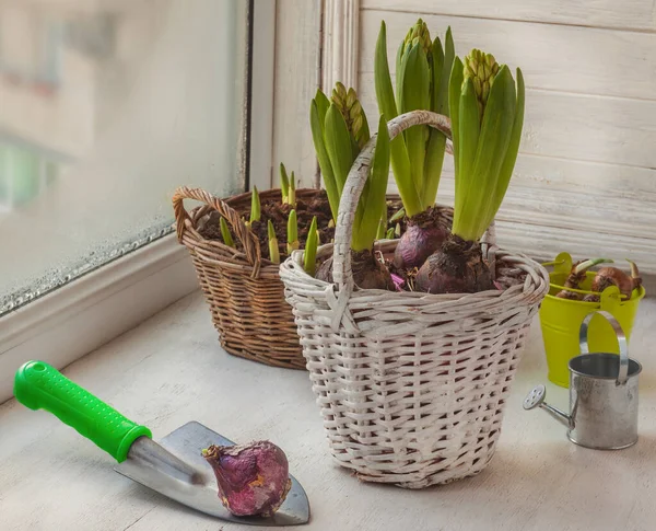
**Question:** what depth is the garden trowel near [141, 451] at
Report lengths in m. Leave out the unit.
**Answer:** 1.282

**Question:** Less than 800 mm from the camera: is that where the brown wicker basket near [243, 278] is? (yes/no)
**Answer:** No.

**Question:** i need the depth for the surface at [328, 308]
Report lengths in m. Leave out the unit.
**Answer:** 1.208

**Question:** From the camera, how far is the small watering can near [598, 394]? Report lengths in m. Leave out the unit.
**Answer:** 1.324

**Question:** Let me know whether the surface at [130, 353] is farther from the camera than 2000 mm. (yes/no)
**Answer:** No.

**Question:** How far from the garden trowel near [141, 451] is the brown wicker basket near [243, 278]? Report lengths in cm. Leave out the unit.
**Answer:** 23.7

